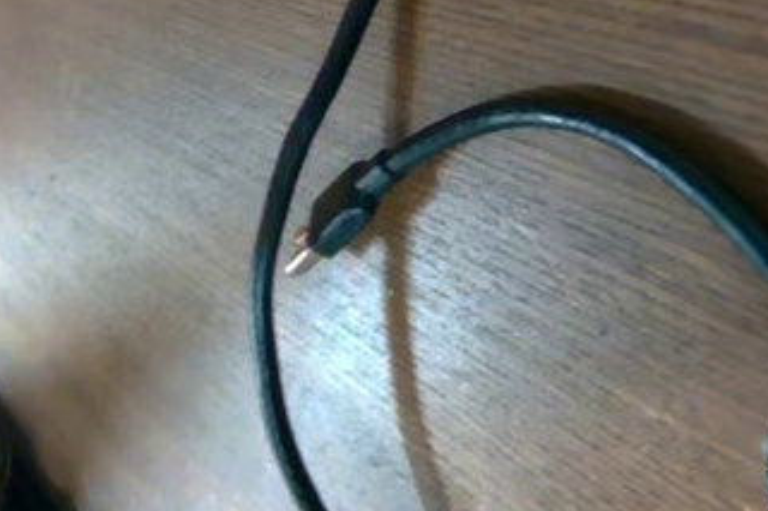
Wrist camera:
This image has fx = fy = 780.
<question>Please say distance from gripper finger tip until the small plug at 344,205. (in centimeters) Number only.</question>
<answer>8.0</answer>
